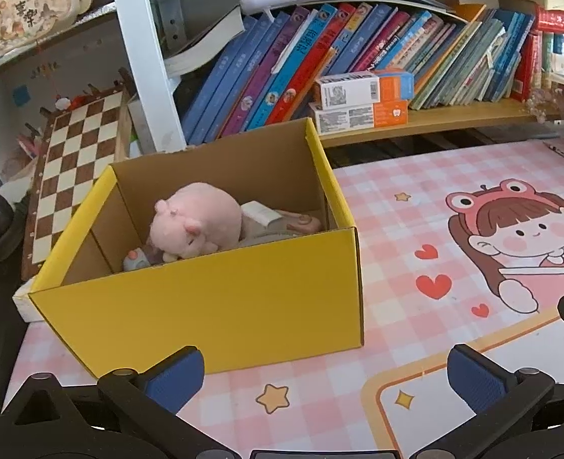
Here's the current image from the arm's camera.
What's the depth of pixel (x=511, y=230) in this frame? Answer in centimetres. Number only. 36.6
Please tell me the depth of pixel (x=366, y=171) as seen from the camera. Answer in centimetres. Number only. 51.8
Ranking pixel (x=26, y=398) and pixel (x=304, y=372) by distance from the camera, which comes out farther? pixel (x=304, y=372)
